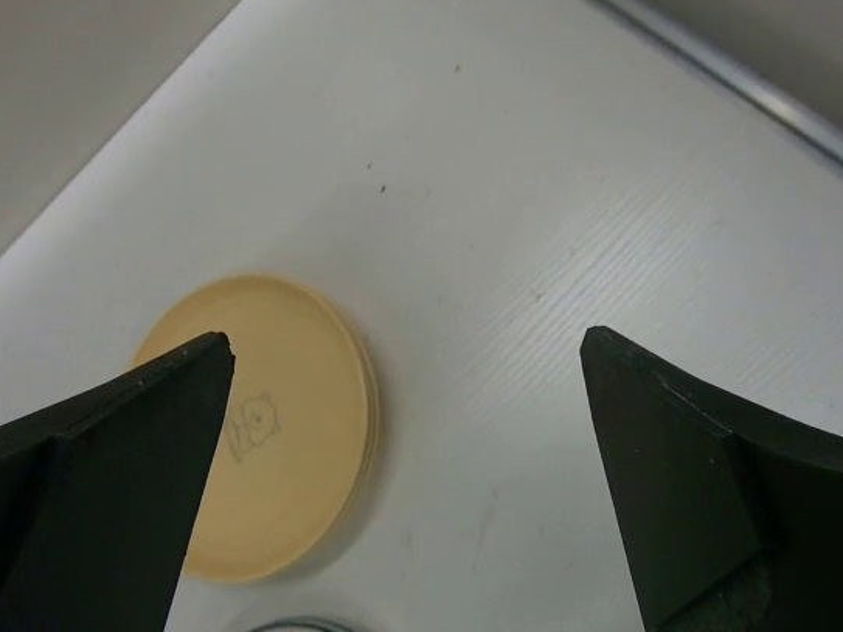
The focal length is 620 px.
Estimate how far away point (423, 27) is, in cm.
48.5
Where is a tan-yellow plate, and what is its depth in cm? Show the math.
Pixel: (294, 454)
Opposite edges: (232, 277), (299, 558)
Size in pixels = sqrt((299 - 232)^2 + (558 - 277)^2) = 289 px
Physical size ≈ 19.6 cm
Depth = focal length * physical size / size in pixels = 620 * 19.6 / 289 = 42.0 cm
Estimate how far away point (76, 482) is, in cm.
8.4
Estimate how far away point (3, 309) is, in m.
0.550
